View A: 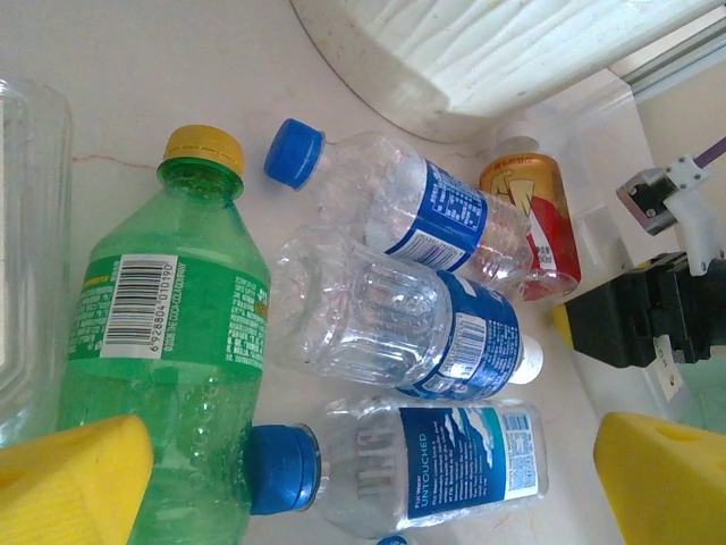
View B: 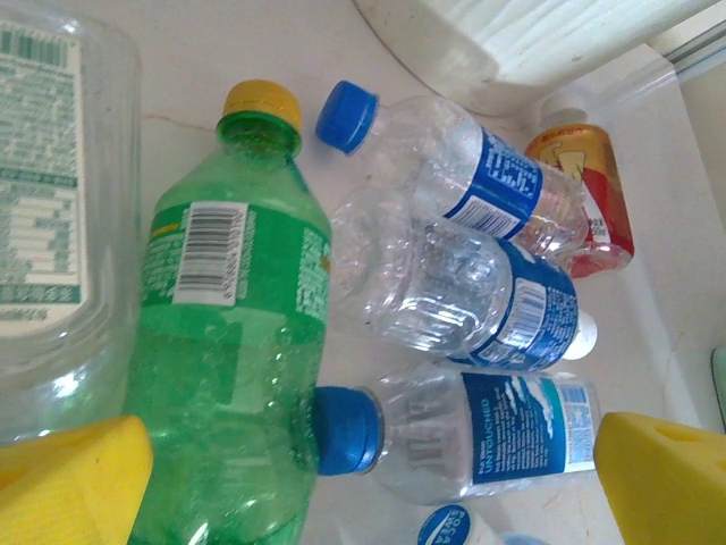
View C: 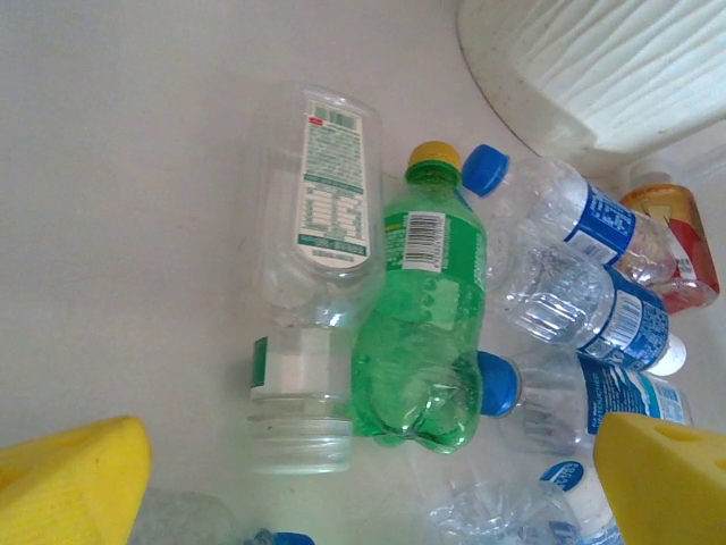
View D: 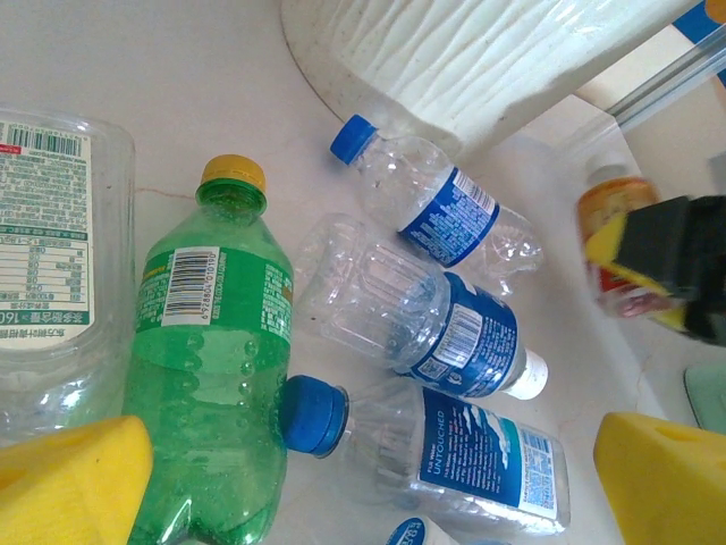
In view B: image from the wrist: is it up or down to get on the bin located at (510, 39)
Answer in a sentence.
Go up.

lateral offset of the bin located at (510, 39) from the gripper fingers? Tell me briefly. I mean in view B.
Maybe 79 millimeters right.

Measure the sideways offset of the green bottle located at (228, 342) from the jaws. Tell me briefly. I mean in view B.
About 38 millimeters left, I think.

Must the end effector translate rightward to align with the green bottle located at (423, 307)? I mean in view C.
Yes

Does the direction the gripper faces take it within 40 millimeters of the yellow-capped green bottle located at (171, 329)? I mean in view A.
No

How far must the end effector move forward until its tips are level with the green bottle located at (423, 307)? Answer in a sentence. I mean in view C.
The green bottle located at (423, 307) is 95 millimeters ahead.

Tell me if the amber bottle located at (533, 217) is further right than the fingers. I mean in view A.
Yes

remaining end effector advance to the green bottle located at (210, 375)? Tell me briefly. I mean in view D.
49 millimeters or so.

